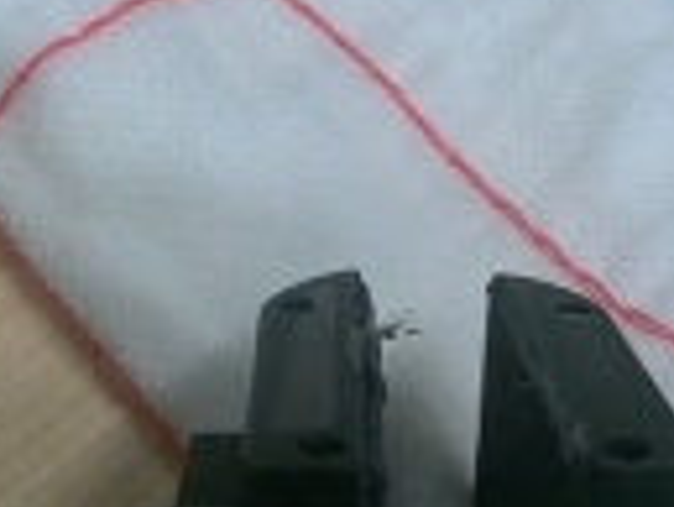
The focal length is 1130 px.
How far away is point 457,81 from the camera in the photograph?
0.470ft

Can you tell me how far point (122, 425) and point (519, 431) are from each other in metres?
0.044

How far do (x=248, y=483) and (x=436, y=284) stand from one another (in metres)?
0.047

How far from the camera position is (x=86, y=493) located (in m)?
0.105

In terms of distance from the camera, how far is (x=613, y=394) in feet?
0.259

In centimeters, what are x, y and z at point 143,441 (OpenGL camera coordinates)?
(-1.9, -1.8, -10.9)

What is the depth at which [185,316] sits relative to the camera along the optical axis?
117 mm

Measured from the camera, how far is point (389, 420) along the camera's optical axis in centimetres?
10.0

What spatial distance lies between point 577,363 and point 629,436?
0.010 m

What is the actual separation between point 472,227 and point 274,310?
3.9cm

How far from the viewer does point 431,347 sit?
107 mm

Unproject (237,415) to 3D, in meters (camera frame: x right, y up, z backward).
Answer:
(-0.009, -0.015, -0.105)

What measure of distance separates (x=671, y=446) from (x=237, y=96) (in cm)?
7.5

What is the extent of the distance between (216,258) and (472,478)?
0.127 ft

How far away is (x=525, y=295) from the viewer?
0.311ft

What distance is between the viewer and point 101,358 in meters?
0.114

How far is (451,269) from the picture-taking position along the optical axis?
0.117 meters

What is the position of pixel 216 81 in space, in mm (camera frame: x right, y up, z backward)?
(-14, 20, -133)
